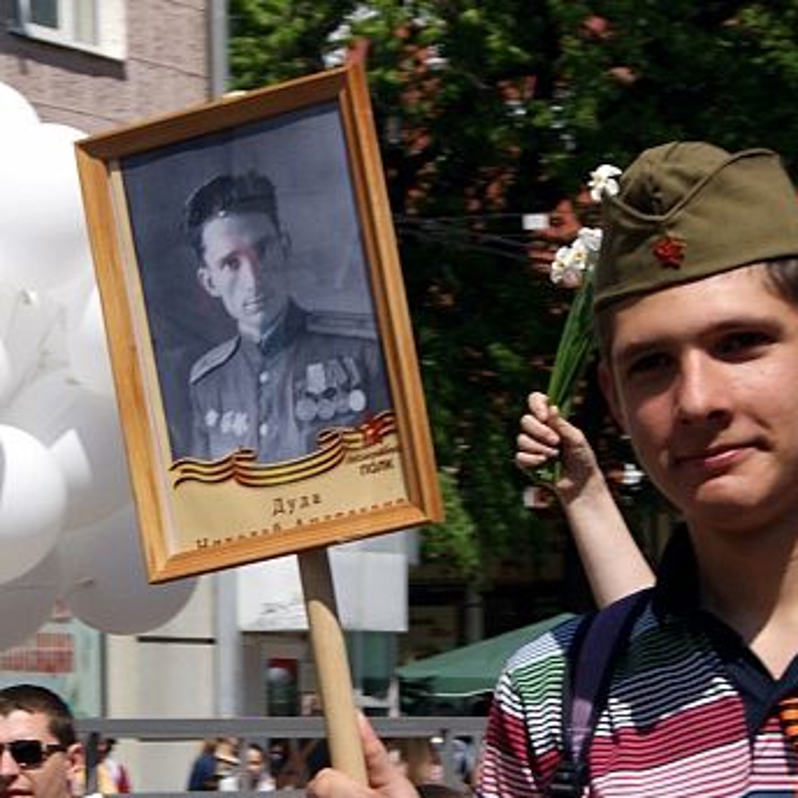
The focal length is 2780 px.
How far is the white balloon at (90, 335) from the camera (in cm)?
631.8
